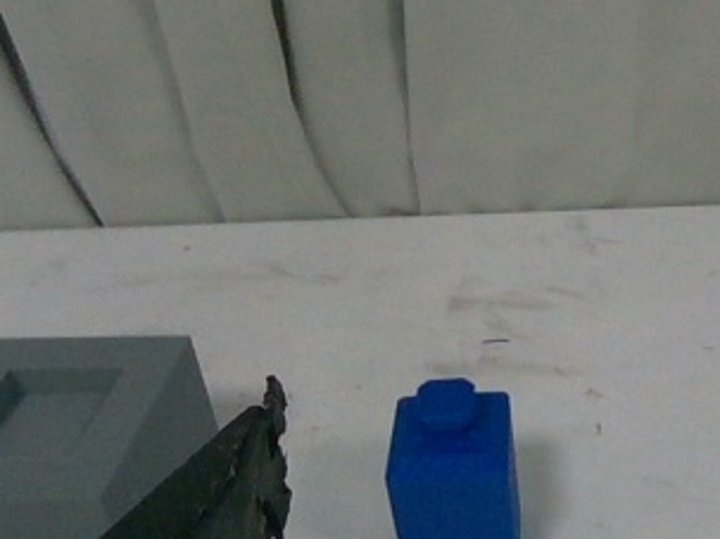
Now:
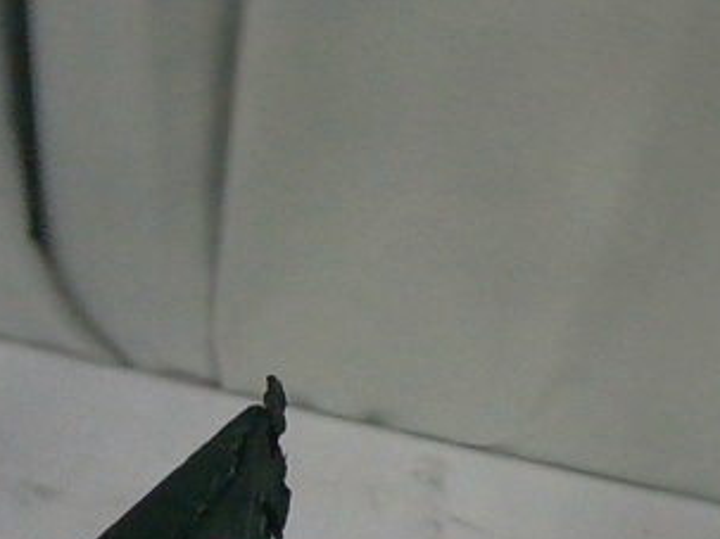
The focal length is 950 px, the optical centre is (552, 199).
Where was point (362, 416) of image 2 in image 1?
[520, 198]
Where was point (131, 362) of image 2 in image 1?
[355, 212]
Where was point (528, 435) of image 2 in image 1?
[635, 174]
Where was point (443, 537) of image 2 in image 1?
[598, 250]
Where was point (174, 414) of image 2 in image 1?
[393, 229]
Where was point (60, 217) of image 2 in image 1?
[307, 79]
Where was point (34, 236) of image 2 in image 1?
[291, 94]
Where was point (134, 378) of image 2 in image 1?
[361, 219]
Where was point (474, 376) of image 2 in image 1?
[587, 129]
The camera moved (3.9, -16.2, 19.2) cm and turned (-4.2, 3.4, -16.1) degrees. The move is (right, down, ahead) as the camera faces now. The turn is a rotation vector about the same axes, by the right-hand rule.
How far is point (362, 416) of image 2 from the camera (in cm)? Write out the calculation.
Same point in image 1: (520, 198)
Lens distortion: small
With the camera's turn undone = (520, 198) rotated by (4.2, -3.4, 16.1) degrees = (475, 112)
Shift in y = 112 − 416 = -304 px
Pixels from centre = 112 − 199 = -87 px
Depth = (focal length × move down − pixels from centre × move ahead) ÷ shift = (950 × (-16.2) − (-87) × 19.2) ÷ (-304) = (-15390 − (-1670.4)) ÷ (-304) = -13719.6 ÷ (-304) = 45.1 cm
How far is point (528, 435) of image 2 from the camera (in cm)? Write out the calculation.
Same point in image 1: (635, 174)
Lens distortion: small
With the camera's turn undone = (635, 174) rotated by (4.2, -3.4, 16.1) degrees = (593, 121)
Shift in y = 121 − 435 = -314 px
Pixels from centre = 121 − 199 = -78 px
Depth = (focal length × move down − pixels from centre × move ahead) ÷ shift = (950 × (-16.2) − (-78) × 19.2) ÷ (-314) = (-15390 − (-1497.6)) ÷ (-314) = -13892.4 ÷ (-314) = 44.2 cm
